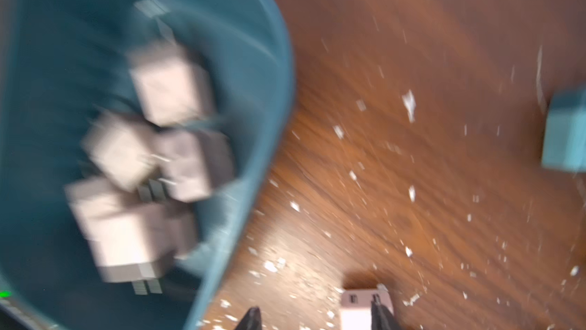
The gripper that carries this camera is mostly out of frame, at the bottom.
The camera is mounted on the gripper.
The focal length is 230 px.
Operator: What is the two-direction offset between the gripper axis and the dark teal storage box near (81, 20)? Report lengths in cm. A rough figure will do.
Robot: left: 16; up: 11
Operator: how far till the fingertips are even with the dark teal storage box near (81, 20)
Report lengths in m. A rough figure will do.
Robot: 0.13
